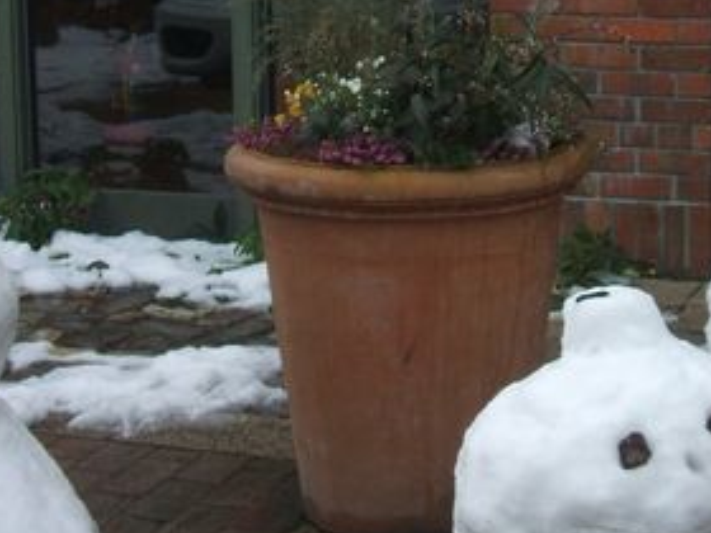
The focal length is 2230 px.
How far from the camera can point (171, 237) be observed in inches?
344

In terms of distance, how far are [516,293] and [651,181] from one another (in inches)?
101

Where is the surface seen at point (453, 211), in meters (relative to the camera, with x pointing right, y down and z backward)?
(0.22, -0.12, -4.91)

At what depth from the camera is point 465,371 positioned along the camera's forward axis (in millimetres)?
5041

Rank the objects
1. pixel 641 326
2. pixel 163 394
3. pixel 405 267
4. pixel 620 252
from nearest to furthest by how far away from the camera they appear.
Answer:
1. pixel 641 326
2. pixel 405 267
3. pixel 163 394
4. pixel 620 252

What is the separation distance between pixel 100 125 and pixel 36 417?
290 centimetres

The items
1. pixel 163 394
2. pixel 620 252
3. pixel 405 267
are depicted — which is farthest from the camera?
pixel 620 252

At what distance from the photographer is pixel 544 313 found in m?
5.23

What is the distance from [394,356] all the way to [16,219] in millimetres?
3819

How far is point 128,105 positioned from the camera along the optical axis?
8.87m

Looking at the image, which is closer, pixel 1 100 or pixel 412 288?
pixel 412 288

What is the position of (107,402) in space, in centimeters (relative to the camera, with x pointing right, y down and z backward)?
(-69, 38, -626)

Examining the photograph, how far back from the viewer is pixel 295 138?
16.8 ft

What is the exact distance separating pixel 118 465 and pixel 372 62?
1.35 m

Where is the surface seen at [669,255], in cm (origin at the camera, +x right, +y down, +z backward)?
(107, -4, -760)

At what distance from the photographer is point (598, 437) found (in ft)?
11.6

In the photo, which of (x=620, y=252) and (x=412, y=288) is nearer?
(x=412, y=288)

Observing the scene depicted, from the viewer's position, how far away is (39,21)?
352 inches

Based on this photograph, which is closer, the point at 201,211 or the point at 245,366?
the point at 245,366

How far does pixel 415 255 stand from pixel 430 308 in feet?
0.43

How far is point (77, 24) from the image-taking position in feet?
29.2

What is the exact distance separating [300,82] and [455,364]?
2.72ft

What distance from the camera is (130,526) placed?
209 inches
